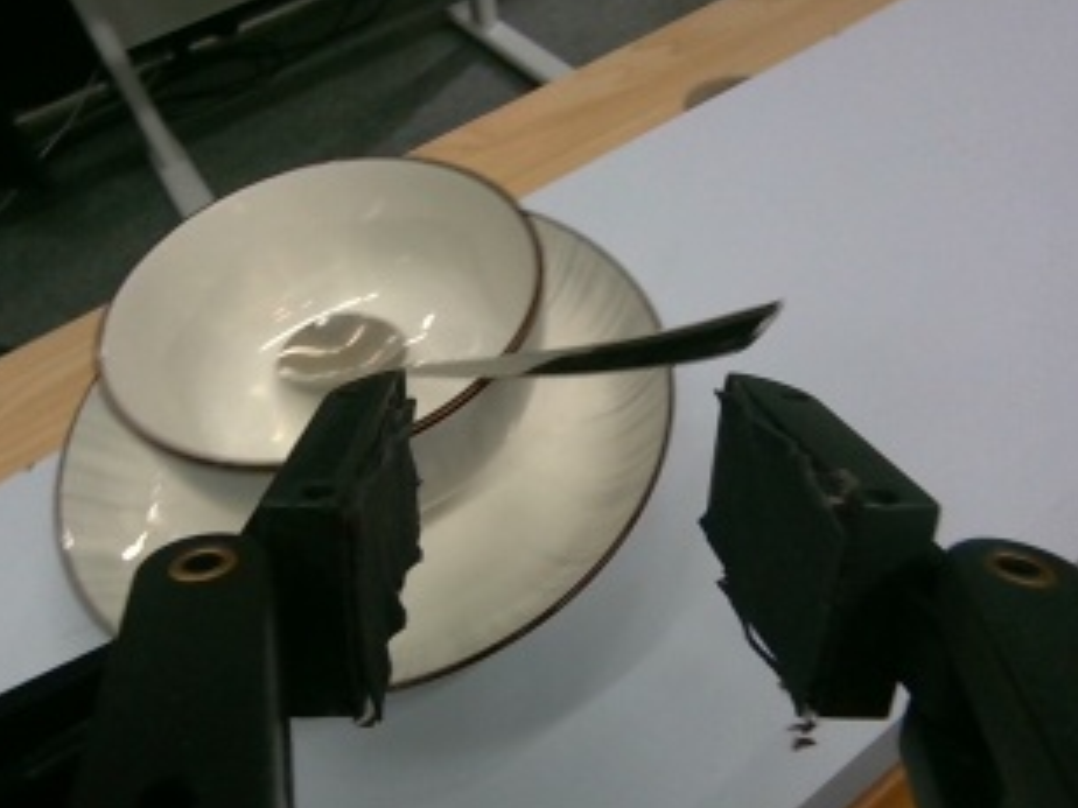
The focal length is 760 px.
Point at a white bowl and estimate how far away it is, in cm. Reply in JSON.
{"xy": [386, 239], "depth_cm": 23.2}
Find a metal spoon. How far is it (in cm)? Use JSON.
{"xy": [348, 348], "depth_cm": 23.1}
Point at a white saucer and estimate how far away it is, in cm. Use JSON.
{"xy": [526, 533], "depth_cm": 21.2}
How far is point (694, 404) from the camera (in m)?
0.243
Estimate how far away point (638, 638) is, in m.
0.200
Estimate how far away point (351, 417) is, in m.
0.094
